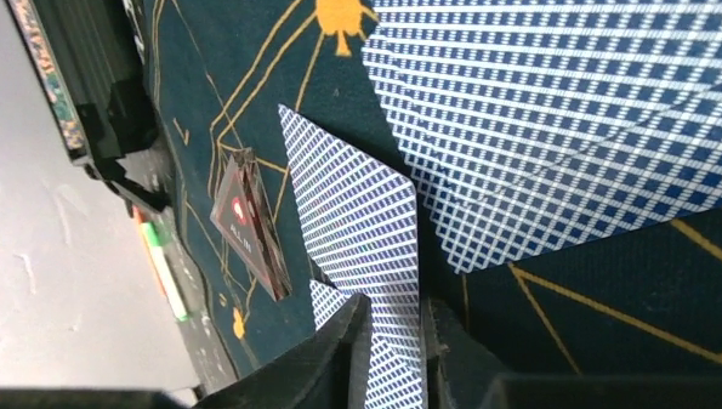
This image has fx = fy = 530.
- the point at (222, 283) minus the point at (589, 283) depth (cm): 28.5
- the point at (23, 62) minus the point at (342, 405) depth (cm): 59.3
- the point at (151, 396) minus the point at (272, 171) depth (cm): -18.5
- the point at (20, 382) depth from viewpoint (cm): 74.0
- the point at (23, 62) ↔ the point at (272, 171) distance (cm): 63.0
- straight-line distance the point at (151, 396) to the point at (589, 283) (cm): 8.1
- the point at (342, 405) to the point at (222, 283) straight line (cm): 28.2
